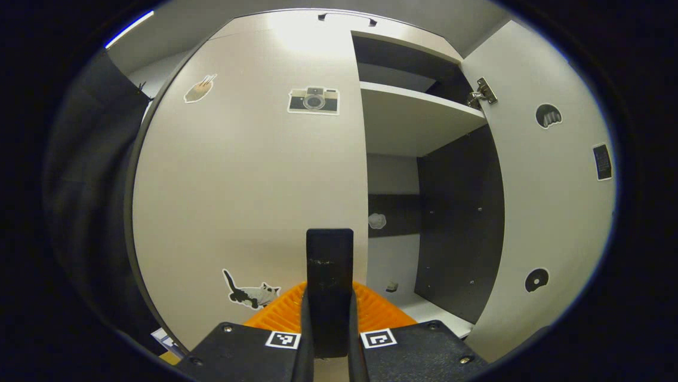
**Question:** Estimate how far from the lens point x=219, y=92 is. Use cm.
**Answer:** 15.5 cm or so.

**Question:** Give me the depth of the flat black bar handle located at x=329, y=269. Use cm.
**Answer:** Its depth is about 11.1 cm.

**Question:** Guess how far point x=301, y=251 is from the lens. Use cm.
**Answer:** Point x=301, y=251 sits about 14.7 cm away.

**Question:** the depth at point x=357, y=253 in cm?
**Answer:** Looks like 15.0 cm.

**Question:** How far does point x=251, y=279 lie from the point of view of this shot in cm?
**Answer:** Point x=251, y=279 sits about 13.7 cm away.

**Question:** How far off is point x=360, y=113 from whoever took this picture in cm?
**Answer:** I'd estimate 17.4 cm.

**Question:** When you look at this photo, can you tell me which of the two, point x=476, y=173 or point x=409, y=83, is positioned farther away from the camera that took it?
**Answer:** Point x=409, y=83 is further away.

**Question:** What's the 3D distance the flat black bar handle located at x=329, y=269 to point x=476, y=173 in cm?
**Answer:** They're about 32.5 cm apart.

